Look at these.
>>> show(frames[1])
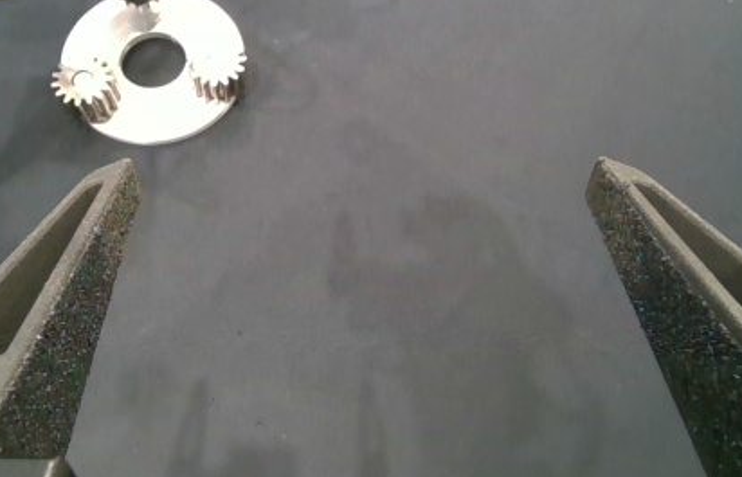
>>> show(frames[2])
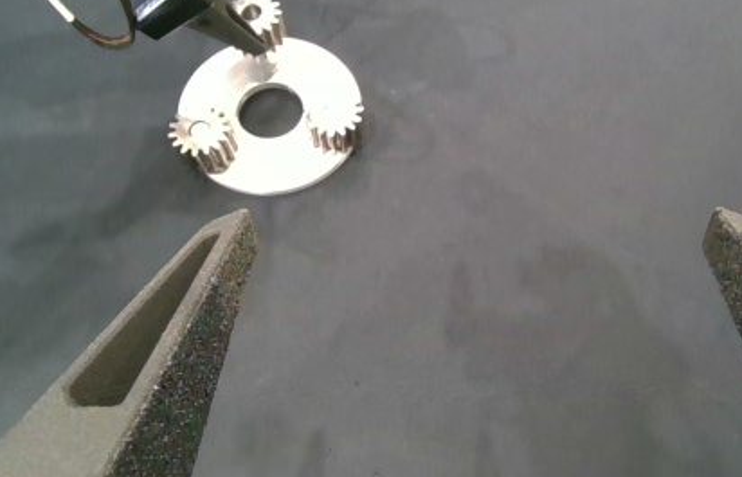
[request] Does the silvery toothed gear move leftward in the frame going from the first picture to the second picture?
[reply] No
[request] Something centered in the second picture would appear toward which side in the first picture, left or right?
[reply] Left
